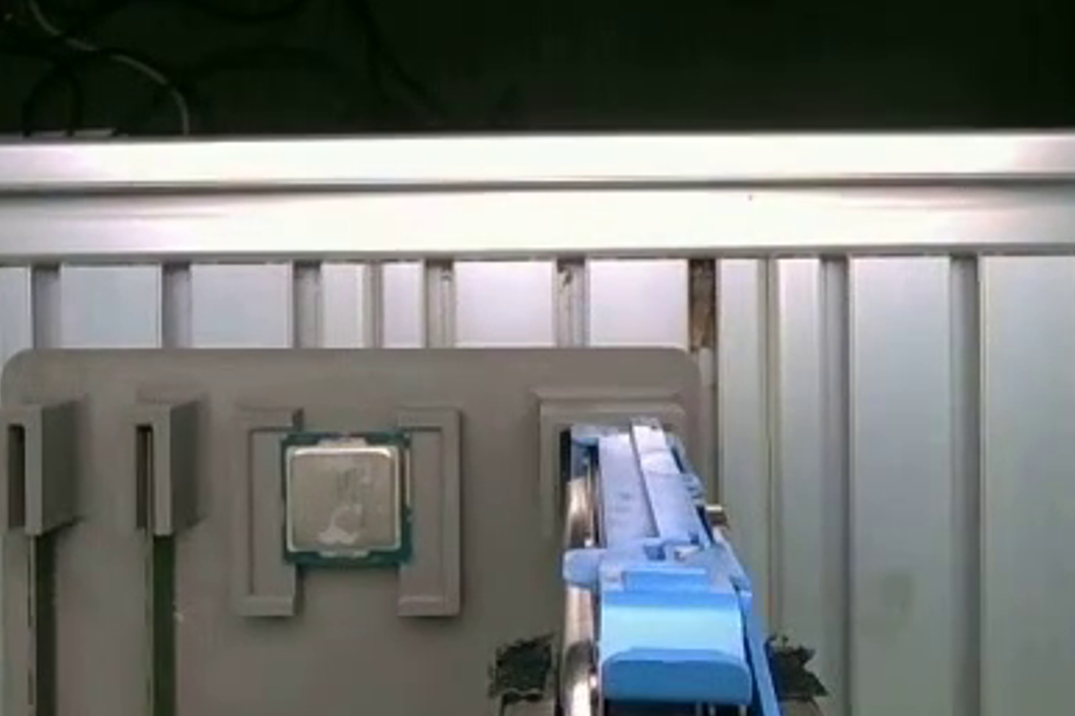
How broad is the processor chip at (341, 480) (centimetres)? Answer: 3.4 centimetres
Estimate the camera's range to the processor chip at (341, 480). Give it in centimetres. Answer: 31.2 centimetres
